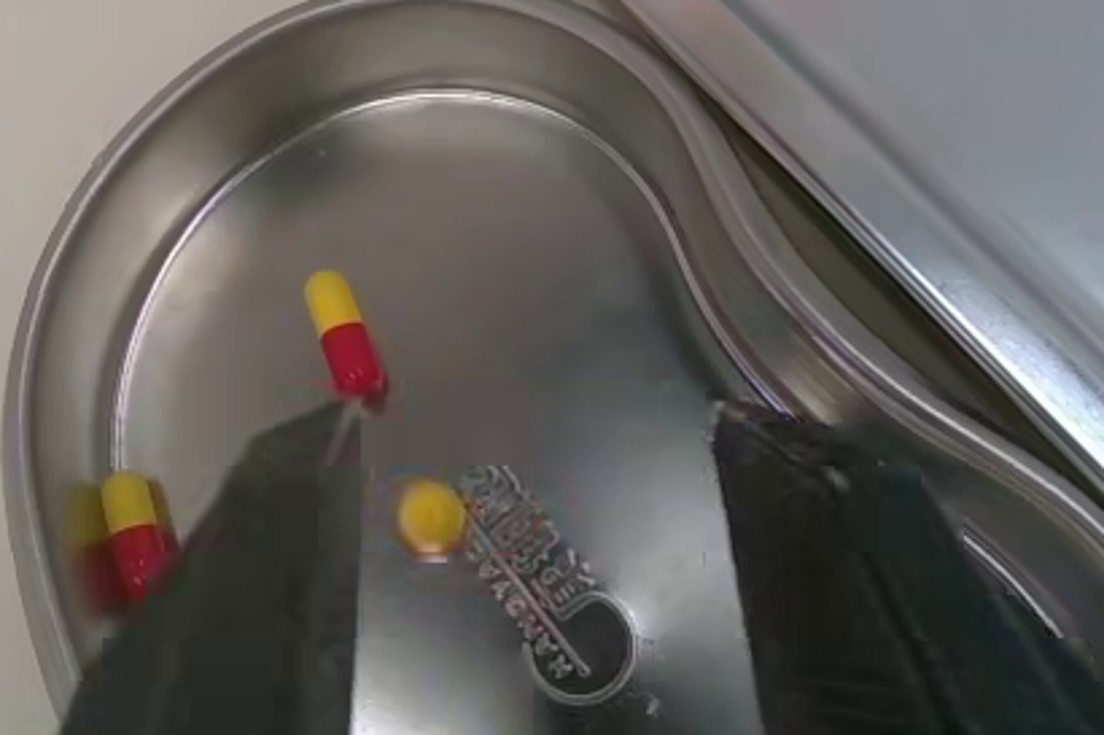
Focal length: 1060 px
(1) How far does the loose capsule at pixel x=434, y=518 lie from the point of view of this shot?
A) 12.7 in B) 6.2 in
Solution: B
(2) The loose capsule at pixel x=434, y=518 width?
Solution: 0.4 in.
